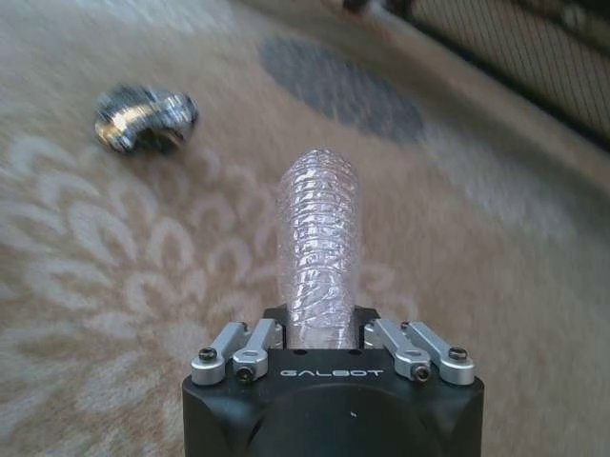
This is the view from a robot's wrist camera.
From the camera's point of view, which is nearer: the point at (569,84) or the point at (111,210)? Reply in plain English. Closer: the point at (111,210)
So how far away from us is the point at (380,165) in this picture? Reply in plain English. The depth is 55.1 cm.
depth of the point at (259,258)
Reply in plain English. Estimated at 32.8 cm.
How far off is the point at (204,242) from whoever took this picture? Reply in plain English. 31.7 cm or so.
Distance of the point at (105,286) relative to the point at (111,210)? Reply in plain English. 7.4 cm
If you measured from the camera, would the point at (143,196) or the point at (105,286) be closer? Reply in plain English. It's the point at (105,286).
